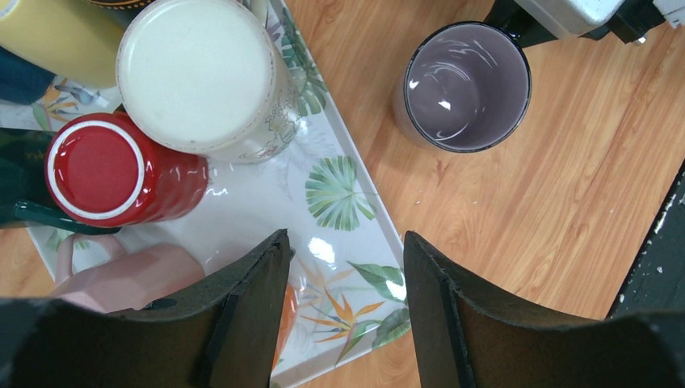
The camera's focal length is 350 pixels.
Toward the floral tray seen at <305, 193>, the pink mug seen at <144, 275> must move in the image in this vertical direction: up.
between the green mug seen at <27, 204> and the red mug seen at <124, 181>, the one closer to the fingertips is the red mug.
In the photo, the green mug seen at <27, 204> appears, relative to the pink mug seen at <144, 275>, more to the left.
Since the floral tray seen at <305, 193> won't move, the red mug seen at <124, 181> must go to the right in the image to meet it.
